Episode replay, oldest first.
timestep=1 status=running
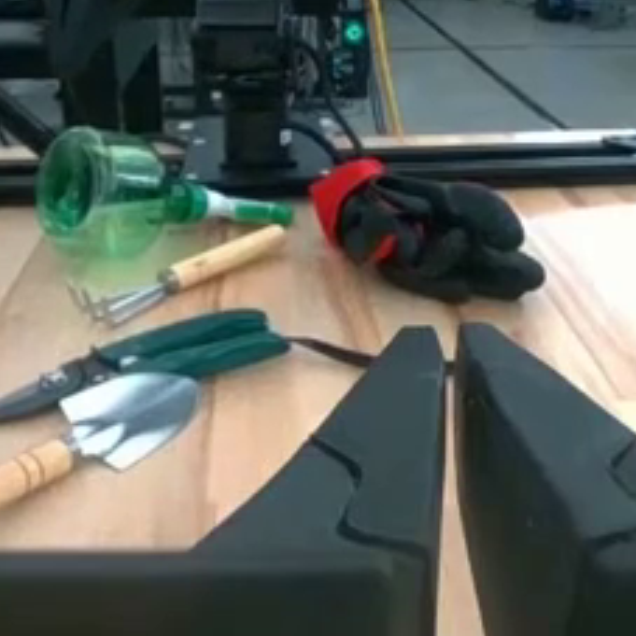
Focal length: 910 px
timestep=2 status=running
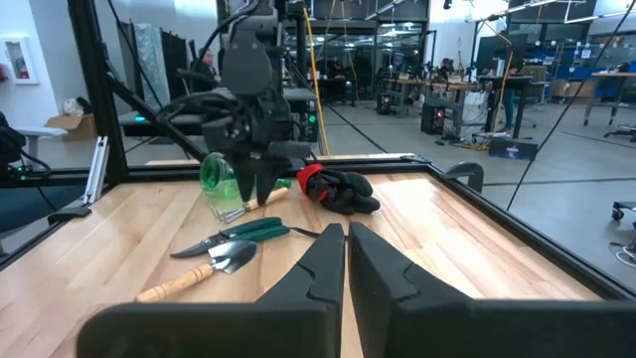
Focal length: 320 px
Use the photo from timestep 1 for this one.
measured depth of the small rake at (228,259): 60 cm
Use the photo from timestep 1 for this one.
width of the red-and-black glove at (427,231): 7 cm
